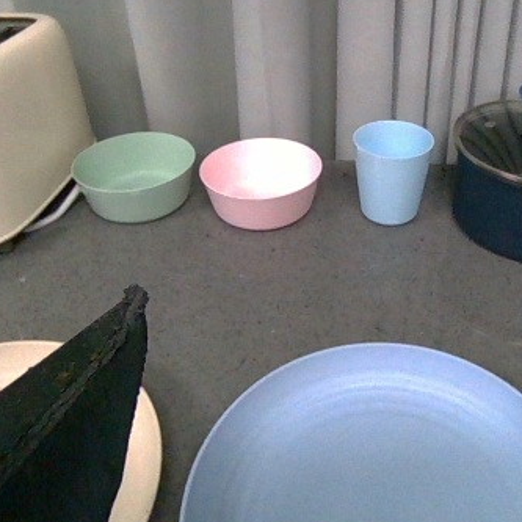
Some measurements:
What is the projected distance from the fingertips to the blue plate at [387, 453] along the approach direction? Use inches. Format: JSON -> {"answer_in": 6.7}
